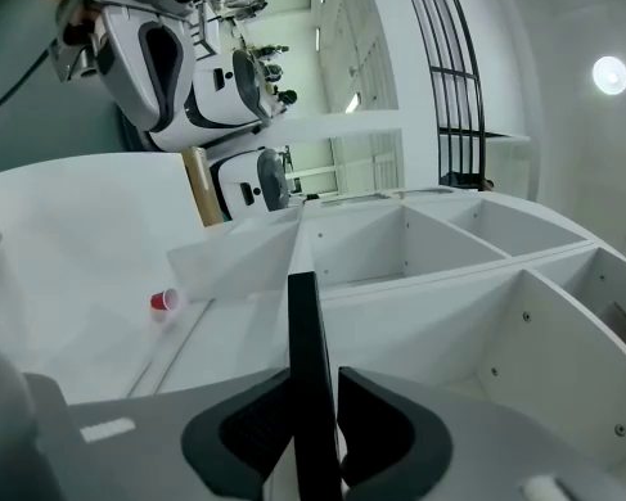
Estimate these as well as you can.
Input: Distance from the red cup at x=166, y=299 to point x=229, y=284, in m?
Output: 0.217 meters
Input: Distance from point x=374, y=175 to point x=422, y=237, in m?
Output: 2.961 meters
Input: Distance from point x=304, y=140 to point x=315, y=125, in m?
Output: 0.192 meters
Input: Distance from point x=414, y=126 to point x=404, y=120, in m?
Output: 0.134 meters
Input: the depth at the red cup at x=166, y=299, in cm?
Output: 50.1 centimeters
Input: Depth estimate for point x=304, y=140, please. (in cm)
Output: 187.0 centimeters
